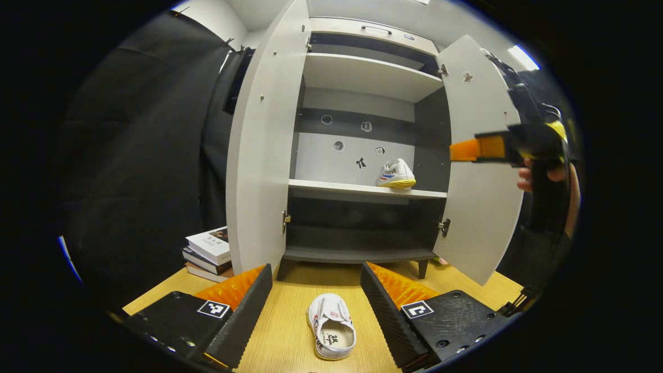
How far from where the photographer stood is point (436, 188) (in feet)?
1.695

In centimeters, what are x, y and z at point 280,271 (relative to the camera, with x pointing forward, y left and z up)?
(47.8, 15.6, -29.8)

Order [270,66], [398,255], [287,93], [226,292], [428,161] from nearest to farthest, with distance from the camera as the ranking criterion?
[226,292], [270,66], [287,93], [398,255], [428,161]

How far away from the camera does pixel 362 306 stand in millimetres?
357

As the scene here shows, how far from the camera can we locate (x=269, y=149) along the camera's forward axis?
0.893ft

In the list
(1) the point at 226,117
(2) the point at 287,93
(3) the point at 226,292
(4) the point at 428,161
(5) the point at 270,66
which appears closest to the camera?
(3) the point at 226,292

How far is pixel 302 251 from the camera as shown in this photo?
0.435 m

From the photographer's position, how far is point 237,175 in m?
0.173

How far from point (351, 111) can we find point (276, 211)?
536 mm

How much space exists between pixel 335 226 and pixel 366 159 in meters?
0.317

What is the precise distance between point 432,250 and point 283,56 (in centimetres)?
67.3

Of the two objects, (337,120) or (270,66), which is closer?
(270,66)

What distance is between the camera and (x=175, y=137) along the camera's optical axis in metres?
0.571

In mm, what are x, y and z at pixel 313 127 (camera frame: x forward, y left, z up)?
(647, 68, 255)

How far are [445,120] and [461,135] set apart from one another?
4.72 inches

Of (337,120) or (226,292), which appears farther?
(337,120)

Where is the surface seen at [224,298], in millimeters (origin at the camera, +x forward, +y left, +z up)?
(76, 66, -80)

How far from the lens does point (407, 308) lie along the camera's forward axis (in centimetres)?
6.7

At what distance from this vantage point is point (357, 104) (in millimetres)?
651

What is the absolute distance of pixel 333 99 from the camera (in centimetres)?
63.7

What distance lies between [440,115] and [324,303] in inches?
27.96

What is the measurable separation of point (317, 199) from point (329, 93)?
48.7 cm

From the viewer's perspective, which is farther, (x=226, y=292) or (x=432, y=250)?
(x=432, y=250)
